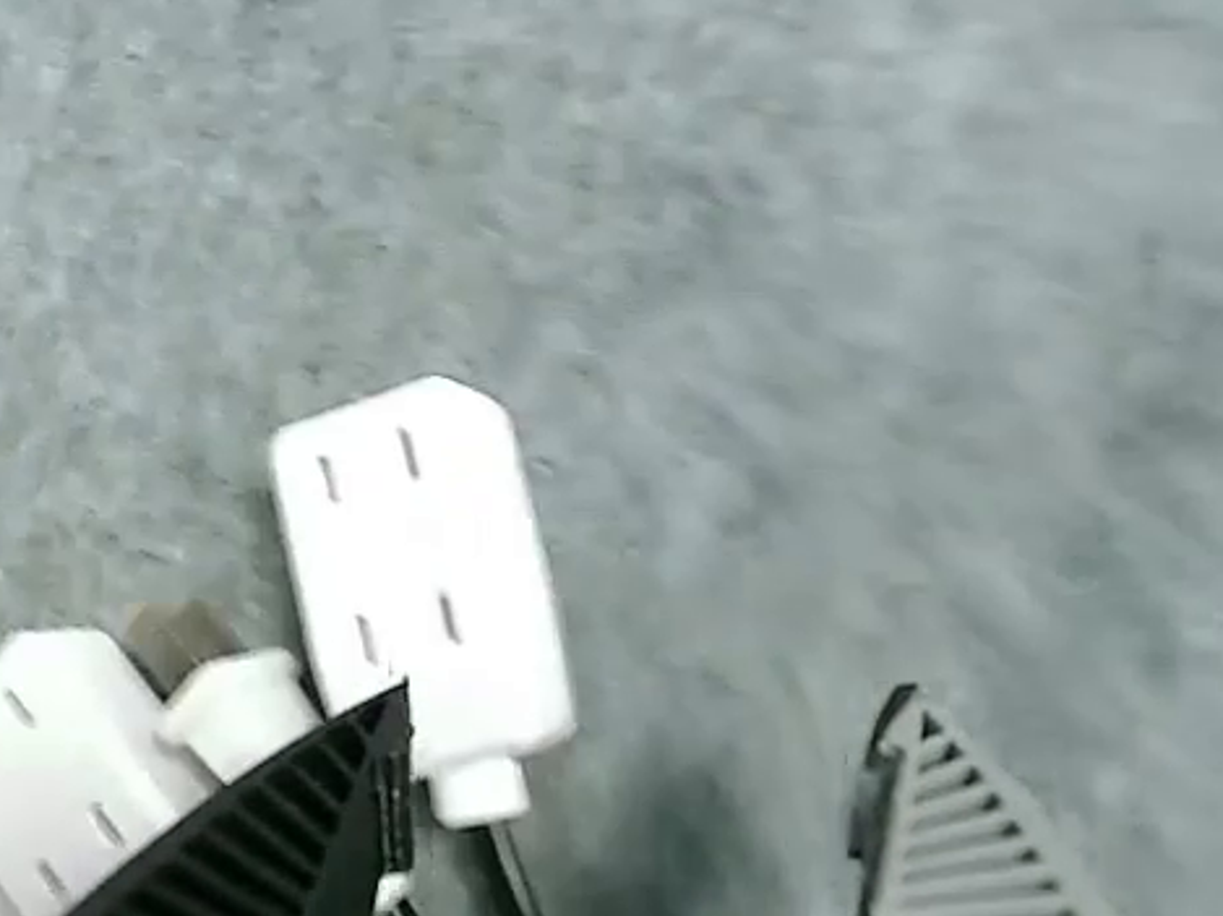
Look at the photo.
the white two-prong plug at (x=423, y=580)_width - 3.3 cm
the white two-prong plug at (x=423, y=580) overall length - 5.7 cm
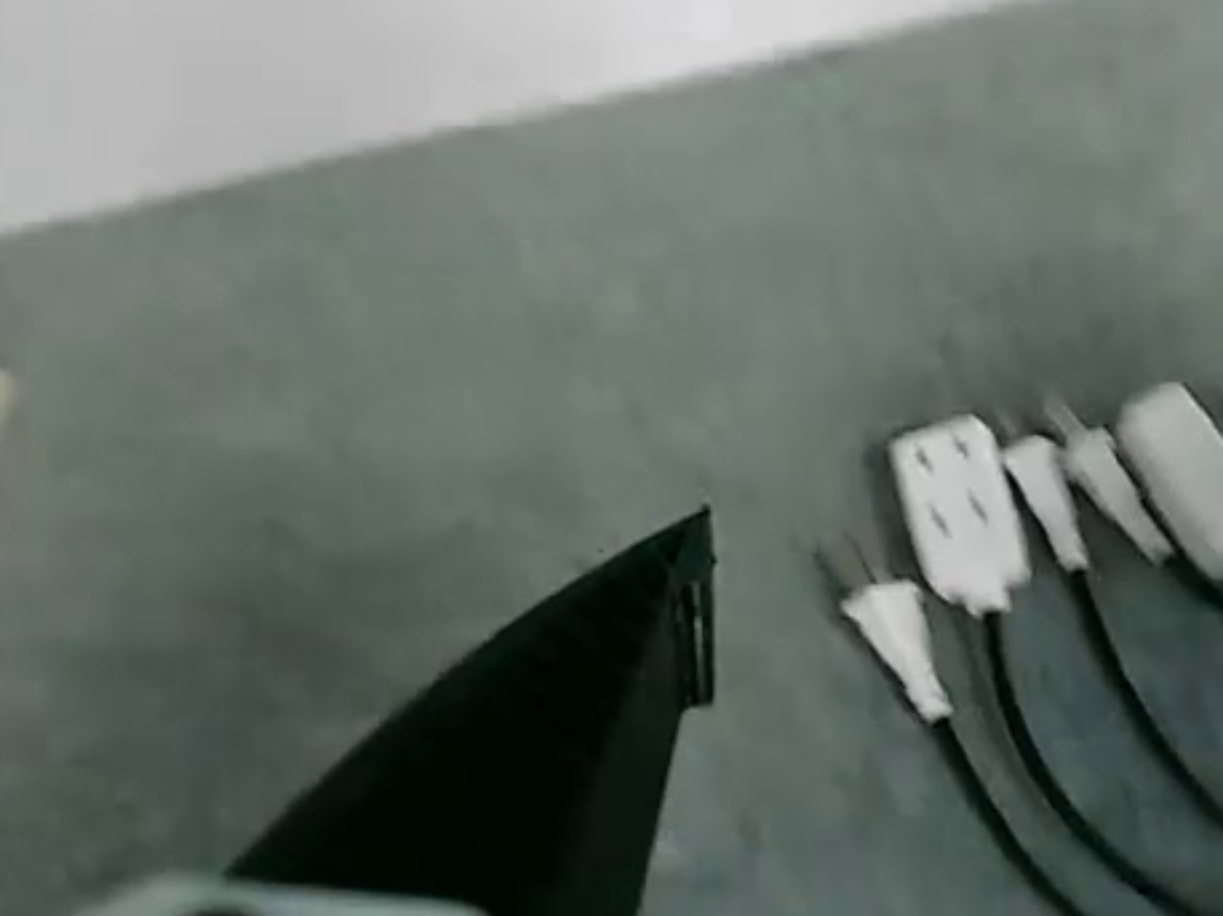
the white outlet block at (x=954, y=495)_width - 3.0 cm
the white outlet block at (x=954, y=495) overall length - 5.6 cm
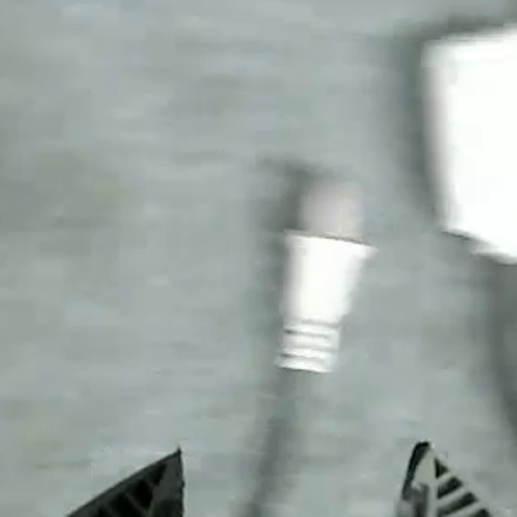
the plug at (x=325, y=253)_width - 2.0 cm
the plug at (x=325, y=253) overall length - 5.5 cm
